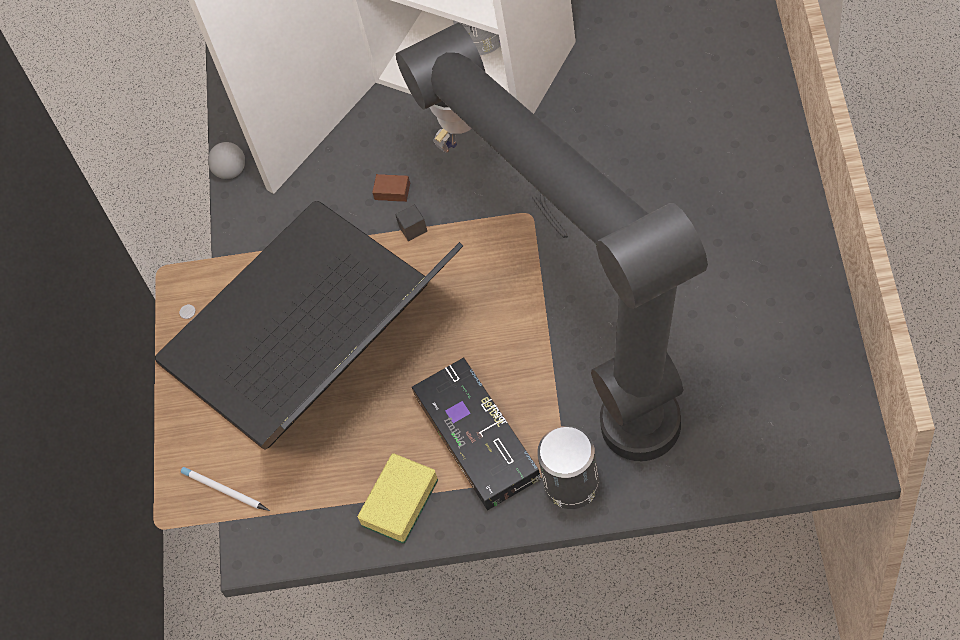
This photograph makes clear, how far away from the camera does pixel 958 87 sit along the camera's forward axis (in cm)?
359.2

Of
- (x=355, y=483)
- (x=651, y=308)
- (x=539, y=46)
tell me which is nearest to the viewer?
(x=651, y=308)

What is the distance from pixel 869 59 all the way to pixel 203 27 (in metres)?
1.894

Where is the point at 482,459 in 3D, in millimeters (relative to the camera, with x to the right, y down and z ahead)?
(3, 188, 2253)

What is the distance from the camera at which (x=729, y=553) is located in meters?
3.133

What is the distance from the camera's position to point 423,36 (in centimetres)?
265.7

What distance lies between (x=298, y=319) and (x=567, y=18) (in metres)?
0.623

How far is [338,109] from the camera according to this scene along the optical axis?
258.5 cm

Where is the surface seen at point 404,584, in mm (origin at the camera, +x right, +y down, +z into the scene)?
(-144, 503, 3182)

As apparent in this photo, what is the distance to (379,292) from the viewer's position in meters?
2.428

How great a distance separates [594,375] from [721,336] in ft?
0.843

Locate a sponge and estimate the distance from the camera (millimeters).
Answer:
[398,498], 2239 millimeters

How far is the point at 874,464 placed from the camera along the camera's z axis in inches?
87.19

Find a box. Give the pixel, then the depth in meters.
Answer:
(476, 433), 2.273 meters

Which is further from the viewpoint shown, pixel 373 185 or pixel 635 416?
pixel 373 185

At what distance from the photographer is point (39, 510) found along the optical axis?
2.591 metres

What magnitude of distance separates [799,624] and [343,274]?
116.4 centimetres

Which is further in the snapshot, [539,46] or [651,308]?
[539,46]

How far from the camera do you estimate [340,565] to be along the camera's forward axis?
223.7 centimetres
